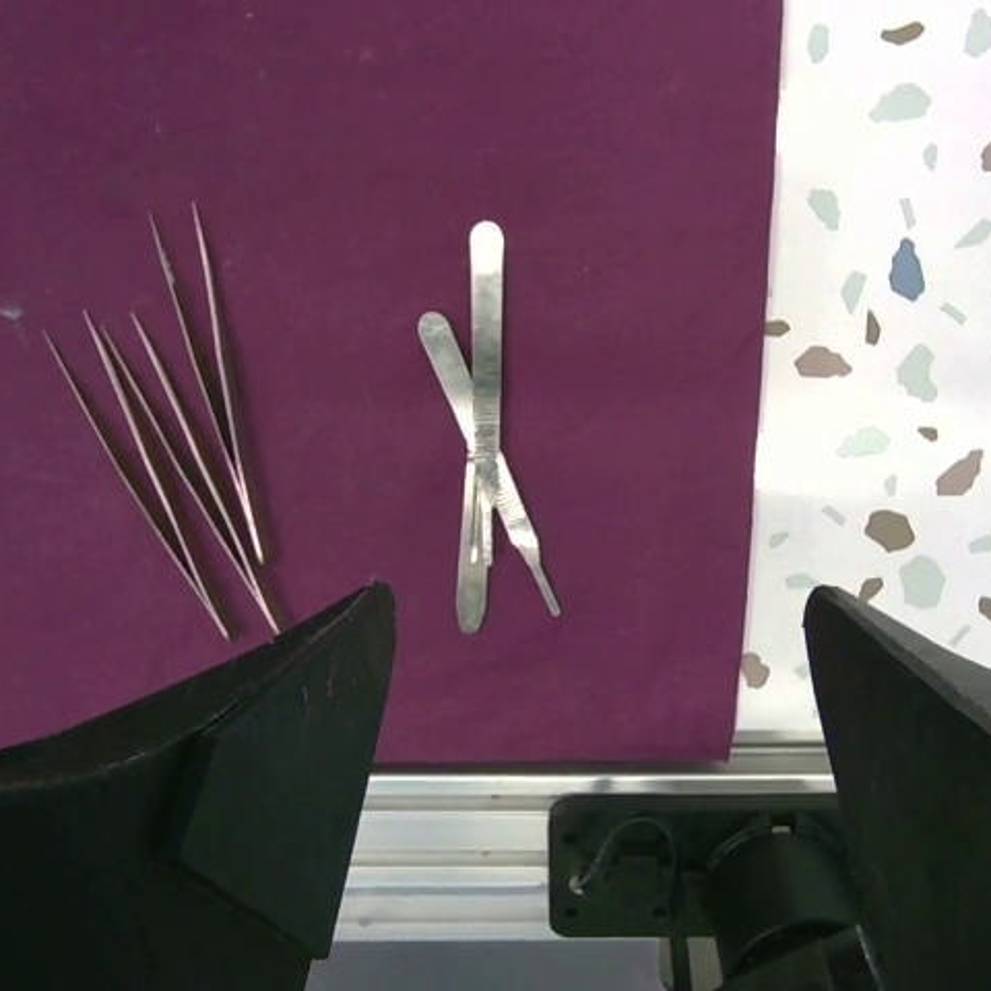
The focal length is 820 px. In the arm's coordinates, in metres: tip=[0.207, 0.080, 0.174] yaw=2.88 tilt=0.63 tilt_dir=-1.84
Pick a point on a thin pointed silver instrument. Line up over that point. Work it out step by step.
Thin pointed silver instrument: at (174, 552)
Where the gripper would land: (600, 449)
Offset right in the image ≈ -0.164 m
Offset up in the image ≈ -0.040 m
Image right, in the arm's axes = (cos(yaw), sin(yaw)) = (cos(2.88), sin(2.88)) = (-0.966, 0.259)
Image up, in the arm's axes = (-sin(yaw), cos(yaw)) = (-0.259, -0.966)
Move = offset right × image right + offset up × image up = -0.164 × (-0.966, 0.259) + (-0.040) × (-0.259, -0.966) = (0.169, -0.004) m
Goal = tip + move = (0.207, 0.080) + (0.169, -0.004) = (0.376, 0.076) m
Distance to move = √(0.169² + (-0.004)²) = 0.169 m
Lined up before the move (within 0.02 m)? 0.169 ≥ 0.02, so no
